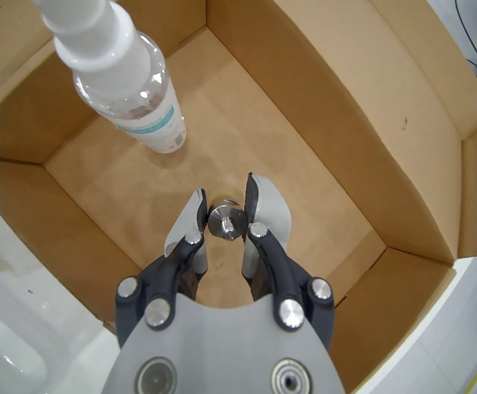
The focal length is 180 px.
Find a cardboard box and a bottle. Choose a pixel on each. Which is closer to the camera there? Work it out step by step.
Cardboard box: pixel (335, 131), depth ≈ 14.5 cm
Bottle: pixel (126, 93), depth ≈ 6.9 cm
Depths: 6.9 < 14.5
Answer: bottle
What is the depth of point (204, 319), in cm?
5.6
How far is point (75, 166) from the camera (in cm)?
15.3
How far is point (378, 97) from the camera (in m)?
0.130
